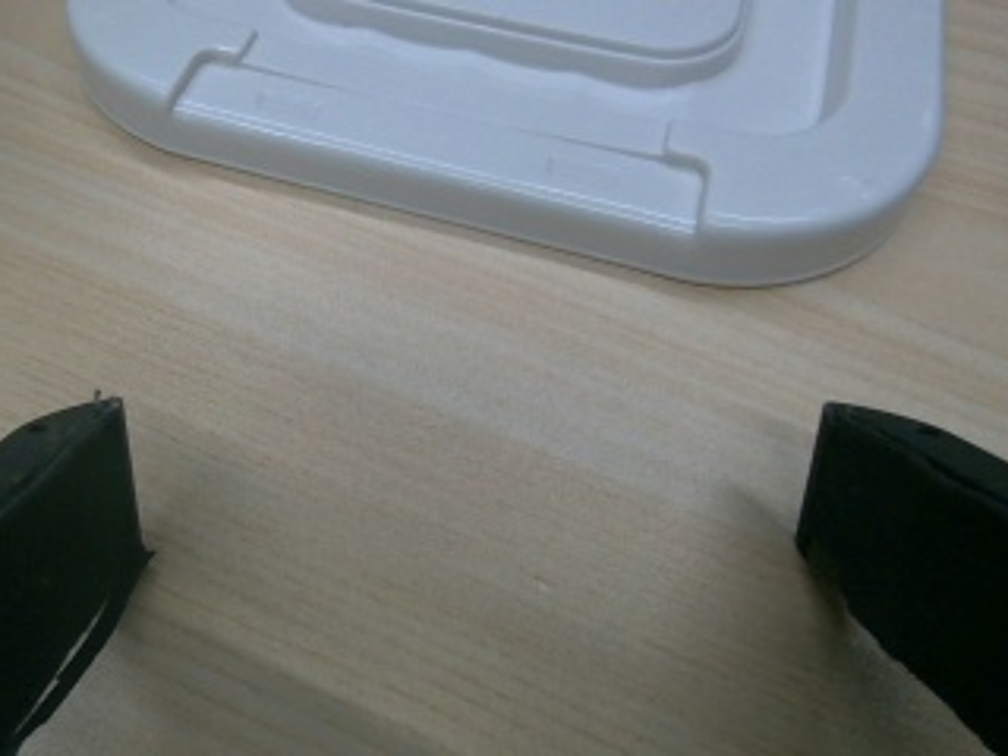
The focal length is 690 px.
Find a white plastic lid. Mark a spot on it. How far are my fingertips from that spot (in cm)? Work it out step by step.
Where the fingertips would meet: at (459, 417), depth ≈ 11.2 cm
White plastic lid: at (691, 140), depth ≈ 11.5 cm
Ahead = object depth - fingertip depth = 11.5 - 11.2 = 0.3 cm
Right of the fingertips ≈ 3.9 cm
Down from the fingertips ≈ -4.7 cm
Straight-line distance = sqrt(ahead^2 + right^2 + down^2) = sqrt(0.3^2 + 3.9^2 + (-4.7)^2) = 6.1 cm
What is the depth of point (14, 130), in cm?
13.4
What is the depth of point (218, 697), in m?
0.088
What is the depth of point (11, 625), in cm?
5.9
